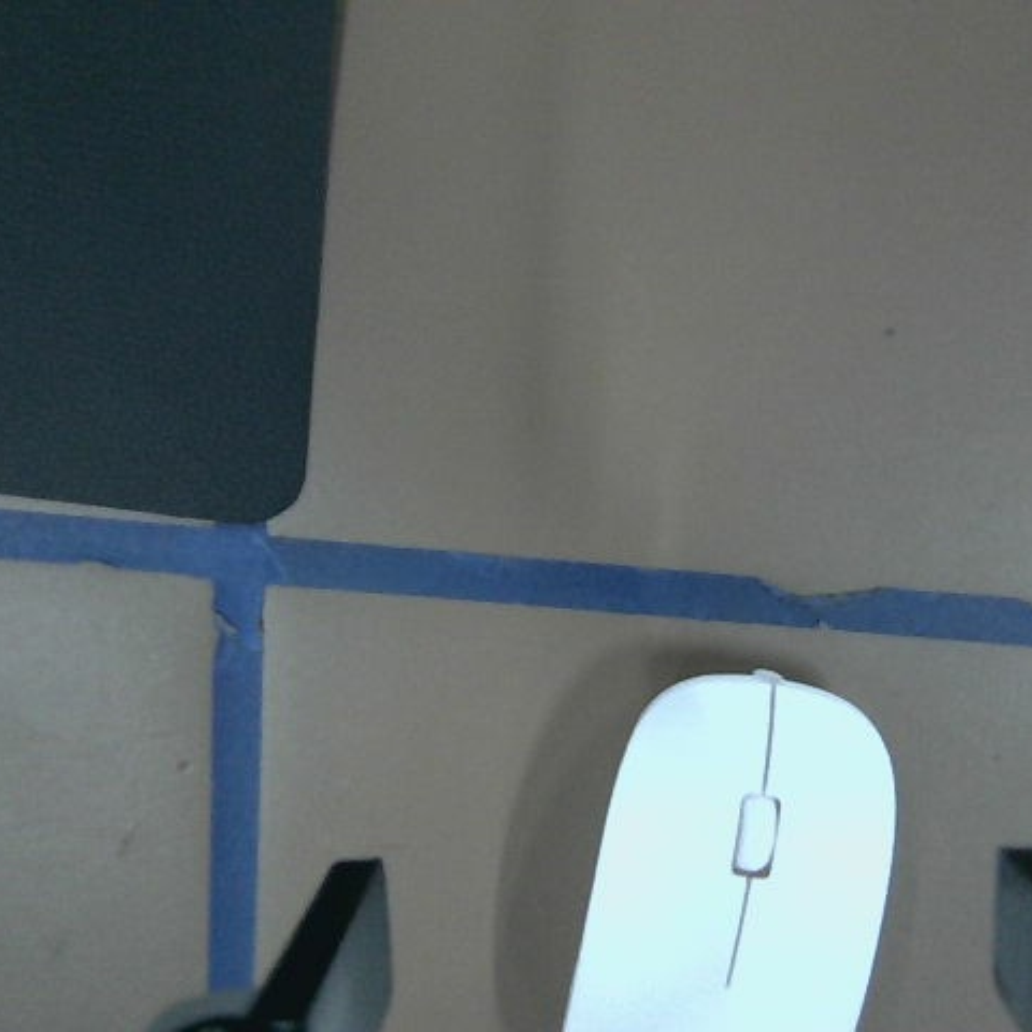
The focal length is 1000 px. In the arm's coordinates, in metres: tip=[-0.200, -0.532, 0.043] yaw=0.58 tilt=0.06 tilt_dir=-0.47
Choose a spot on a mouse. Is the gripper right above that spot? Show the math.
Mouse: pixel (742, 876)
Where the gripper would land: (667, 790)
Gap right in the picture ≈ 0.014 m
Gap up in the picture ≈ -0.017 m
Picture right, in the arm's axes = (cos(yaw), sin(yaw)) = (cos(0.58), sin(0.58)) = (0.836, 0.548)
Picture up, in the arm's axes = (-sin(yaw), cos(yaw)) = (-0.548, 0.836)
Move = gap right × picture right + gap up × picture up = 0.014 × (0.836, 0.548) + (-0.017) × (-0.548, 0.836) = (0.021, -0.007) m
New position = tip + move = (-0.200, -0.532) + (0.021, -0.007) = (-0.179, -0.539) m
Distance to move = √(0.021² + (-0.007)²) = 0.022 m
Lined up (within 0.02 m)? 0.022 ≥ 0.02, so no
